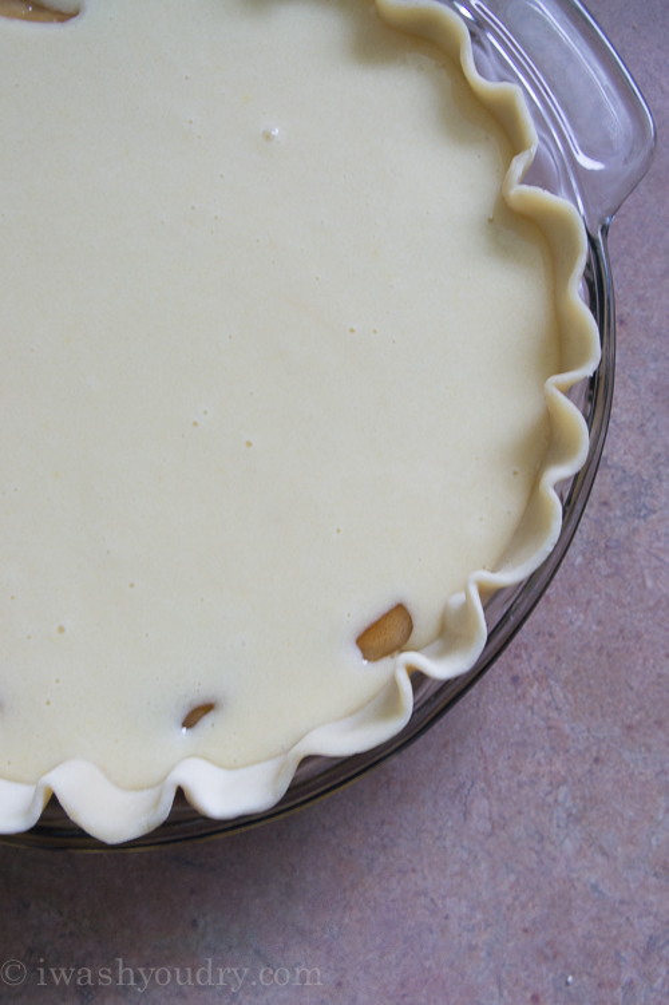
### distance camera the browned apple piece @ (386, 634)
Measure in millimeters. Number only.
247

